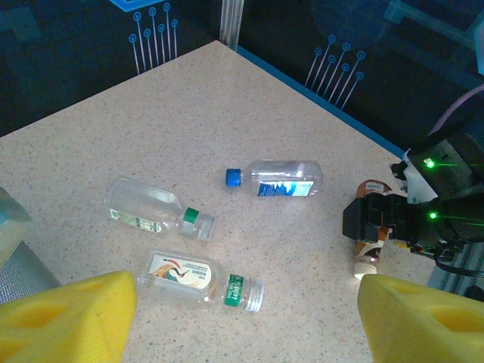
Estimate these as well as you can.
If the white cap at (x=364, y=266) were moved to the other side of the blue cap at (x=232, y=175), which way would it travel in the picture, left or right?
Left.
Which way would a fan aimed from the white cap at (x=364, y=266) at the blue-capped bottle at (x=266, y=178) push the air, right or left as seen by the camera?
Left.
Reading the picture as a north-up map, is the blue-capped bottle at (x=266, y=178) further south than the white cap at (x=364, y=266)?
No.
